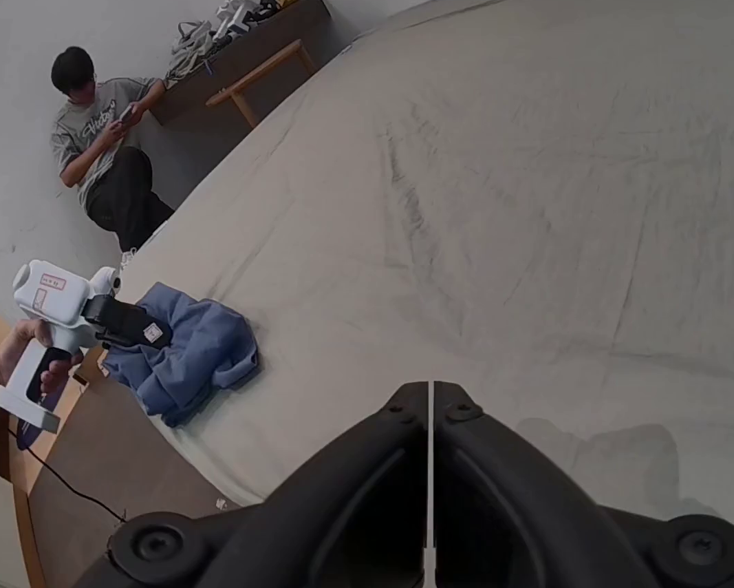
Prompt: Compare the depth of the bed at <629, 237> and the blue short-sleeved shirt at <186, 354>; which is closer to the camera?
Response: bed

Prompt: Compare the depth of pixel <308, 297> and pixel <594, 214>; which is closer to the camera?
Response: pixel <594, 214>

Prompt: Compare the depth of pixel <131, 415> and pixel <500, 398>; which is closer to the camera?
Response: pixel <500, 398>

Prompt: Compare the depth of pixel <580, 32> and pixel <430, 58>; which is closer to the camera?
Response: pixel <580, 32>

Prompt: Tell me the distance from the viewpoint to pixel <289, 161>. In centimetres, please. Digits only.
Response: 67.8

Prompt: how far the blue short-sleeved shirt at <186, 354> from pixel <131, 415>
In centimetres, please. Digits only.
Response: 137.3

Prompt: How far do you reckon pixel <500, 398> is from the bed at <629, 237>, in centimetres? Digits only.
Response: 15.1

